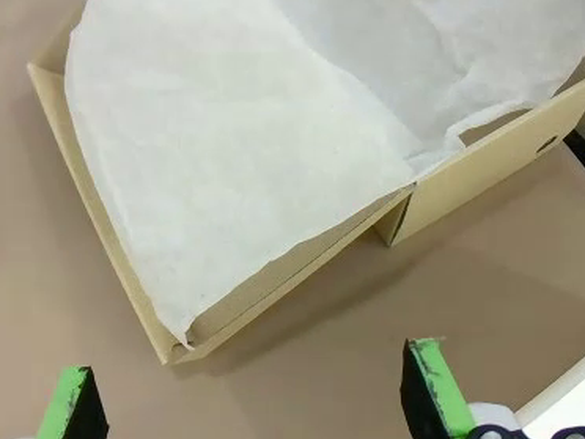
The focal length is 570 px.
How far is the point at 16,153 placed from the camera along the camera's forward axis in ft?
1.678

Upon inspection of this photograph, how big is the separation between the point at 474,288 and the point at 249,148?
0.218 m

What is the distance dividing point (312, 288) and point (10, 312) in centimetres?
26.1

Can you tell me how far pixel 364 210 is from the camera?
0.366 m

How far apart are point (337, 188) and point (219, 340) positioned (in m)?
0.148

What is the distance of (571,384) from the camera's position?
31.6 cm

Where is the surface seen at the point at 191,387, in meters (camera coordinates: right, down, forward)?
(-0.078, 0.131, 0.423)

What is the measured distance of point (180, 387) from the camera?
1.389ft

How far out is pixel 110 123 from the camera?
1.401 feet

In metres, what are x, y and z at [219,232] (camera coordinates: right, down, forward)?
(-0.051, 0.009, 0.398)

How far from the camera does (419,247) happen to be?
1.536ft

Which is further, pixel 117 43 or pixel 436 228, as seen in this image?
pixel 436 228

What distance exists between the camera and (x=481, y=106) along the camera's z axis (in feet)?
1.387

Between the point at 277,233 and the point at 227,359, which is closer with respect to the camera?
the point at 277,233

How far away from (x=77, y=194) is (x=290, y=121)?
22.2cm

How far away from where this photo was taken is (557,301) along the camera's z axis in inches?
17.61

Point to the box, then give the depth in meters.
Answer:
[496,159], 0.406 meters

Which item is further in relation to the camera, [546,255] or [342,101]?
[546,255]
